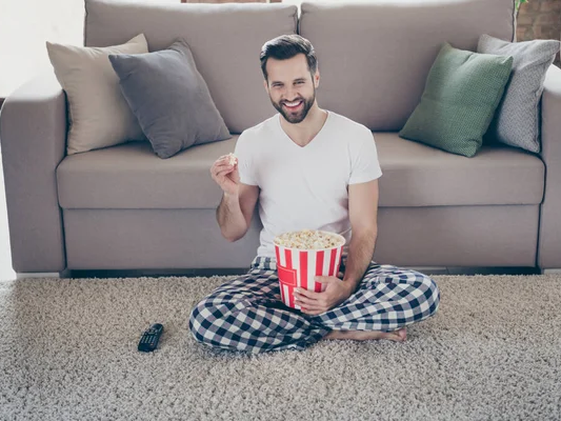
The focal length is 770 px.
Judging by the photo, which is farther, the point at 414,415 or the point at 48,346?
the point at 48,346

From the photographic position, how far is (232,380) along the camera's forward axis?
201 cm

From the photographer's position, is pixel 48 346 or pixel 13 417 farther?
pixel 48 346

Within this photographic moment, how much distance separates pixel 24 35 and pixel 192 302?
4283 mm

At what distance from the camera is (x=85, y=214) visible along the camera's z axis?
2.71m

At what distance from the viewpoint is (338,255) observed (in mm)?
2021

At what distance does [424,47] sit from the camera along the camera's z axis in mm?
3056

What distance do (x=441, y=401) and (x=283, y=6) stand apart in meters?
1.83

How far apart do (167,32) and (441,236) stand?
136 centimetres

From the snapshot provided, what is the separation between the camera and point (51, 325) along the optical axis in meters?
2.37

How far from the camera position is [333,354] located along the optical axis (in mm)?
2133

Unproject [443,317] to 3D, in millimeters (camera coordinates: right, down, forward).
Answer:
(502, 329, 2367)

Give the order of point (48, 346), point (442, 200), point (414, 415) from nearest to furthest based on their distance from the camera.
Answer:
point (414, 415), point (48, 346), point (442, 200)

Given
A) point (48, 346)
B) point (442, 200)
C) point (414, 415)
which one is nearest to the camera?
point (414, 415)

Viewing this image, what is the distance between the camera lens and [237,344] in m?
2.12

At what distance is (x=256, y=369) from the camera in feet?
6.78

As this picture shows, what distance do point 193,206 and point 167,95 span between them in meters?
0.43

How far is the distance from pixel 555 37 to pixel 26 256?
4813 millimetres

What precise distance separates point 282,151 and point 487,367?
832 mm

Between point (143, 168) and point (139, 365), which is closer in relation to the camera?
point (139, 365)

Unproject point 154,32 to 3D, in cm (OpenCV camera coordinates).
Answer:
(-51, -71, 310)

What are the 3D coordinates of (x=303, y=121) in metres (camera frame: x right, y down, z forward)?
(0.07, -0.26, 2.24)

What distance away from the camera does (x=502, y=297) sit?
2507 millimetres
